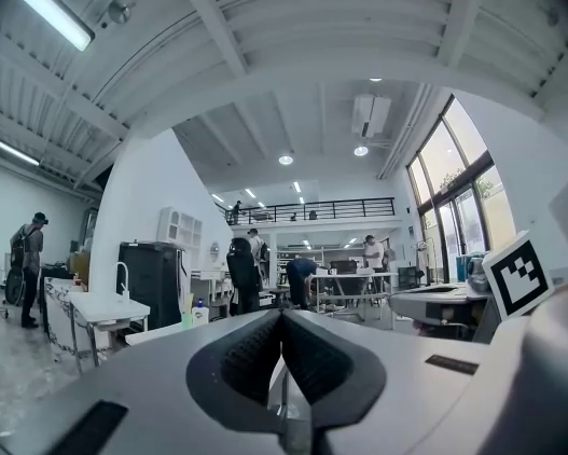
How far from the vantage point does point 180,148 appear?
321.4 centimetres

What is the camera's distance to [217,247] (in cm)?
445.3

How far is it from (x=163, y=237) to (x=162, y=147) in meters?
1.87

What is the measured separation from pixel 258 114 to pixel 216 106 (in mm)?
4727

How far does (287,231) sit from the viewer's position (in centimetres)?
664.6

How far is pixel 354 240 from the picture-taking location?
23.241ft

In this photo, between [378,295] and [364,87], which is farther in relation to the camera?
[364,87]

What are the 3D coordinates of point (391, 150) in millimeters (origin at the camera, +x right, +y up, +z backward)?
(3745, 2666, -4776)

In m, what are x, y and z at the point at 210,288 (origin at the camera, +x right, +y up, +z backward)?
(-1.629, -1.367, -3.307)

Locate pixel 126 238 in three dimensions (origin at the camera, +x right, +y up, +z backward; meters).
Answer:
(-2.430, -0.174, -1.903)

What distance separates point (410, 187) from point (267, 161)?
6061mm

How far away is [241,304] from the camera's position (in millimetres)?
1456

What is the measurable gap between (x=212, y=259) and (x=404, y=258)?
21.253 ft

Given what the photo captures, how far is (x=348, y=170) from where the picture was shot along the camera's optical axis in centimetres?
658.8

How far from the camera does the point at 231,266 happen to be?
64.92 inches

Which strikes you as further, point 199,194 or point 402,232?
point 402,232

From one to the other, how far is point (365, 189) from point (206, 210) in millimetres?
6149

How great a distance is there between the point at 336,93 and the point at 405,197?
4215 mm

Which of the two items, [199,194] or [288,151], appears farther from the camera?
[288,151]

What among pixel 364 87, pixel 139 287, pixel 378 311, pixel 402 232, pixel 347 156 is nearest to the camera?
pixel 139 287

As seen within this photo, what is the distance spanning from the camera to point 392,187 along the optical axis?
19.733ft

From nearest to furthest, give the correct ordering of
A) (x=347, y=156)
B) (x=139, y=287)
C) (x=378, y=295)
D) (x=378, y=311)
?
(x=139, y=287), (x=378, y=295), (x=378, y=311), (x=347, y=156)

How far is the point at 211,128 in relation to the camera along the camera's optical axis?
534.4 centimetres
